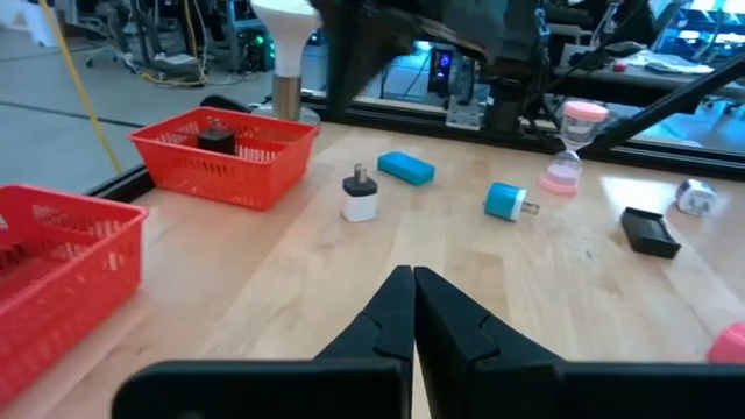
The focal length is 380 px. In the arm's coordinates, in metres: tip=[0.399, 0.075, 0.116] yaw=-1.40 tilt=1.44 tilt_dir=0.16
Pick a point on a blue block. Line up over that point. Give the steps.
Blue block: pixel (399, 164)
Spot straight below the gripper: below the image
Error right in the image ~ 0.023 m
Error up in the image ~ 0.325 m
Image right, in the arm's axes = (cos(yaw), sin(yaw)) = (cos(-1.40), sin(-1.40)) = (0.170, -0.985)
Image up, in the arm's axes = (-sin(yaw), cos(yaw)) = (0.985, 0.170)
Move = error right * image right + error up * image up = 0.023 * (0.170, -0.985) + 0.325 * (0.985, 0.170) = (0.324, 0.033) m
Goal = tip + move = (0.399, 0.075) + (0.324, 0.033) = (0.723, 0.108) m
Distance to move = sqrt(0.324**2 + 0.033**2) = 0.326 m
Already lined up (within 0.02 m)? 0.326 >= 0.02, so no
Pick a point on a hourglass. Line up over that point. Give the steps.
Hourglass: pixel (586, 114)
Spot straight below the gripper: below the image
Error right in the image ~ 0.210 m
Error up in the image ~ 0.308 m
Image right, in the arm's axes = (cos(yaw), sin(yaw)) = (cos(-1.40), sin(-1.40)) = (0.170, -0.985)
Image up, in the arm's axes = (-sin(yaw), cos(yaw)) = (0.985, 0.170)
Move = error right * image right + error up * image up = 0.210 * (0.170, -0.985) + 0.308 * (0.985, 0.170) = (0.339, -0.154) m
Goal = tip + move = (0.399, 0.075) + (0.339, -0.154) = (0.738, -0.079) m
Distance to move = sqrt(0.339**2 + (-0.154)**2) = 0.372 m
Already lined up (within 0.02 m)? 0.372 >= 0.02, so no
